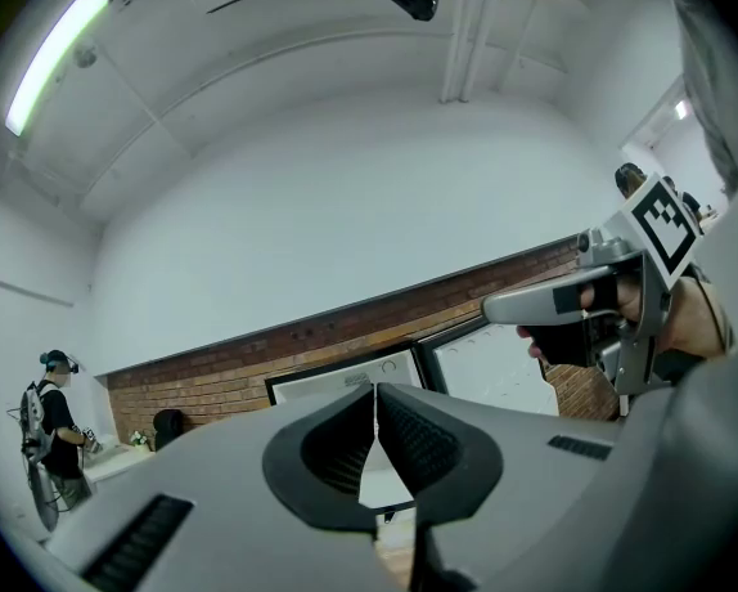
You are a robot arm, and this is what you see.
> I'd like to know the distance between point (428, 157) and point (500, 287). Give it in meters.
0.828 meters.
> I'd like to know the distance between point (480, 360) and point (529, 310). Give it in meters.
0.377 meters.
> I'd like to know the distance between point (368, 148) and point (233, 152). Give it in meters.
1.003 meters.
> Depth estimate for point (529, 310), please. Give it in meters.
0.123 meters.
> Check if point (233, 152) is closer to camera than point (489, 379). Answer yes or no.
No.
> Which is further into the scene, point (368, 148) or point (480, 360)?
Point (368, 148).
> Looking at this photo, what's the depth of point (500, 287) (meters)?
0.892 meters.
